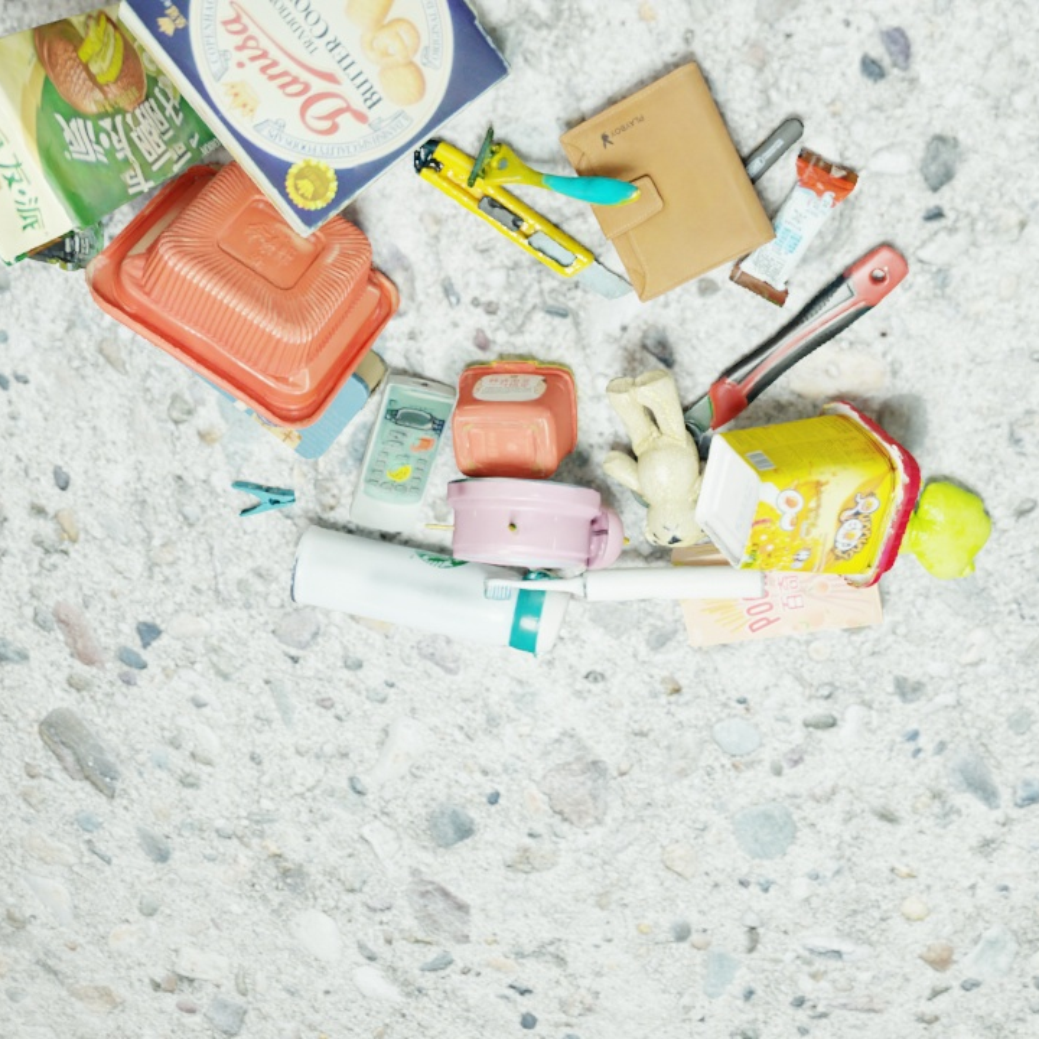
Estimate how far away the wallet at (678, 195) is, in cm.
90.8
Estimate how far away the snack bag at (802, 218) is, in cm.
91.9
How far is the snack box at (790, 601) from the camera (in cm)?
105.8
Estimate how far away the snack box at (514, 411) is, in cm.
99.8
